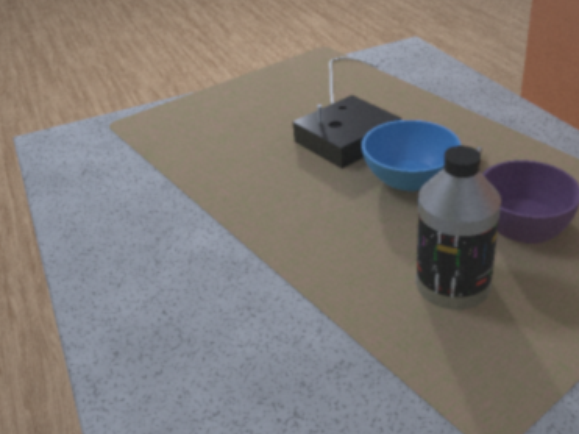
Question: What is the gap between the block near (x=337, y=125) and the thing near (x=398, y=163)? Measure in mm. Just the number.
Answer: 18

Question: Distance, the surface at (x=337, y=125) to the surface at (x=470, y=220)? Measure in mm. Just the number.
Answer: 323

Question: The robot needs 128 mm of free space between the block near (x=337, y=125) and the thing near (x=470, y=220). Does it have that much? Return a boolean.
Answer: true

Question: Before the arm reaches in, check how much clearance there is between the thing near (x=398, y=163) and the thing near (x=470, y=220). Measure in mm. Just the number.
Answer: 87

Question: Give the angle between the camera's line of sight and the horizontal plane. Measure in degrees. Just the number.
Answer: 37

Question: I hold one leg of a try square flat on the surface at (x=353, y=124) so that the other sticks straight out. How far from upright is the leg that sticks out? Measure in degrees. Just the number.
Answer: 0

